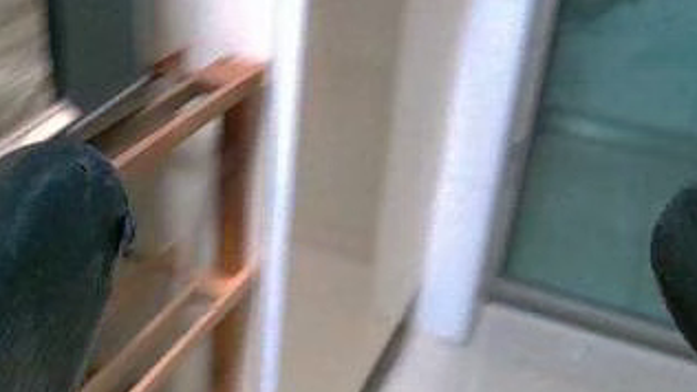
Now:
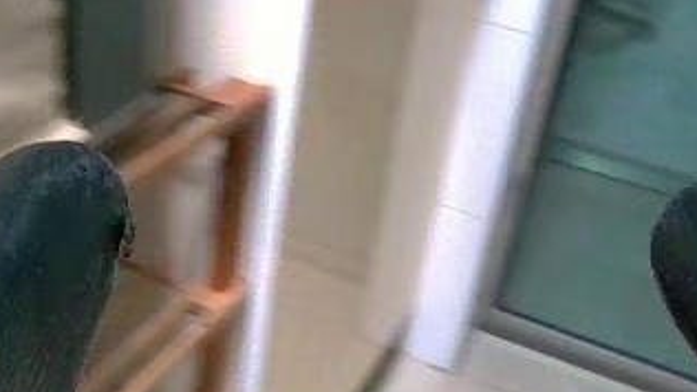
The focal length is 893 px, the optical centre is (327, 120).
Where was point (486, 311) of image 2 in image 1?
[493, 282]
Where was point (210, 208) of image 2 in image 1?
[211, 191]
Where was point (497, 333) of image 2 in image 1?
[506, 303]
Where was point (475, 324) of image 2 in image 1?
[483, 295]
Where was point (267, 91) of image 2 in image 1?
[265, 69]
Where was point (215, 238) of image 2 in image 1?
[218, 222]
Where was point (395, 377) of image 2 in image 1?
[408, 353]
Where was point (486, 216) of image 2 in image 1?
[485, 188]
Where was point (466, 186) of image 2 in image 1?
[464, 158]
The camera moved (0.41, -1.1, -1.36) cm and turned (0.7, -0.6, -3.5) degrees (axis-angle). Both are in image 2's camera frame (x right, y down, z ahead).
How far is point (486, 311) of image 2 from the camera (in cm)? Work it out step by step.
Match in image 1: (493, 282)
Lens distortion: small
Corrected for the turn = (493, 282) rotated by (-0.7, 0.6, 3.5) degrees = (493, 304)
Shift in x = 493 - 486 = 7 px, too small to triangulate
Depth ~ 134.3 cm
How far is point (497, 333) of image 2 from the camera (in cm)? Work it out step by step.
Match in image 1: (506, 303)
Lens distortion: small
Corrected for the turn = (506, 303) rotated by (-0.7, 0.6, 3.5) degrees = (504, 326)
Shift in x = 504 - 497 = 7 px, too small to triangulate
Depth ~ 135.2 cm
